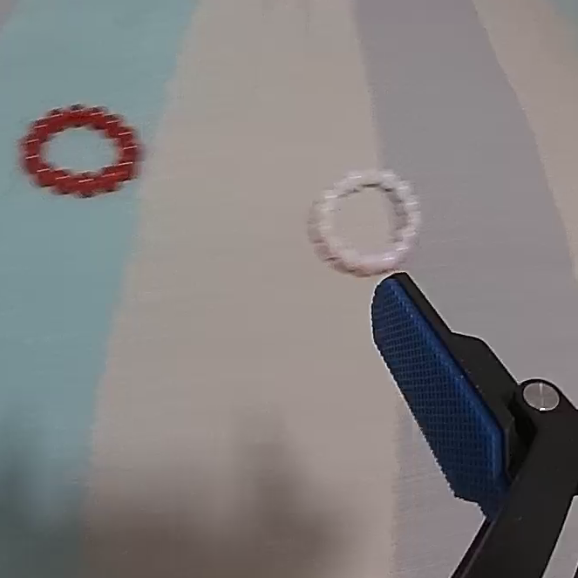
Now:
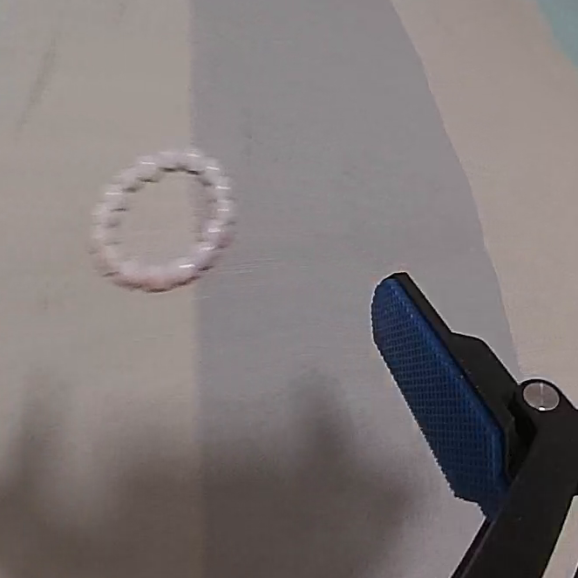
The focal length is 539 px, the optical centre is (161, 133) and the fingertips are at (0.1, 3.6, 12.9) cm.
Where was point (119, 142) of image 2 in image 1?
[323, 158]
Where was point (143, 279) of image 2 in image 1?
[357, 265]
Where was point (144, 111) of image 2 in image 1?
[342, 136]
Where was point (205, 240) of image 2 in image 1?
[400, 240]
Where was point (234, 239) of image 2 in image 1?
[419, 242]
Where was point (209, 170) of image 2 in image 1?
[400, 189]
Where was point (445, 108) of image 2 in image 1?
[550, 170]
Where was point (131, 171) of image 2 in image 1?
[343, 181]
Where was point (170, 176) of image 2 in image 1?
[368, 190]
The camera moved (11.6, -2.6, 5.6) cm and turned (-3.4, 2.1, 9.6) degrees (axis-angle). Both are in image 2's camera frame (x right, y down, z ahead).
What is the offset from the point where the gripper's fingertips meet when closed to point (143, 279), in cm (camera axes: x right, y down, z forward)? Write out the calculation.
In image 1: (357, 265)
Lens distortion: too large to triangulate
Depth ≈ 23.0 cm
Right of the camera ≈ -0.8 cm
Down from the camera ≈ 6.4 cm
From the fingertips = (right, down, depth) - fingertips = (-0.8, 6.4, 23.0) - (0.1, 3.6, 12.9) = (-0.9, 2.8, 10.1) cm
Would closing now pinch that exact spot? no
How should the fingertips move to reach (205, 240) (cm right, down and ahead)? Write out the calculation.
In image 1: (400, 240)
Lens distortion: too large to triangulate
Depth ≈ 23.7 cm
Right of the camera = (x - centre x) * depth / focal length = (205 - 161) * 23.7 / 539 = 1.9 cm
Down from the camera = (y - centre y) * depth / focal length = (240 - 133) * 23.7 / 539 = 4.7 cm
From the fingertips = (right, down, depth) - fingertips = (1.9, 4.7, 23.7) - (0.1, 3.6, 12.9) = (1.8, 1.1, 10.8) cm
Would closing now pinch that exact spot? no
